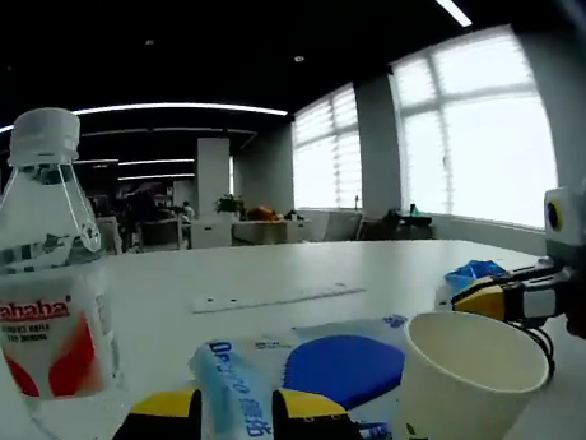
Weighing the white table at pixel x=261, y=277 against the wipes packet at pixel x=236, y=402 for camera distance, the nearer is the wipes packet.
Between the spot at x=373, y=117 and the spot at x=321, y=197, the one that comes first in depth is the spot at x=373, y=117.
The vector from the white table at pixel x=261, y=277 to the wipes packet at pixel x=236, y=402 has a length of 39 centimeters.
Comparing the spot at x=231, y=279 with the spot at x=224, y=291, the object at greater depth is the spot at x=231, y=279.
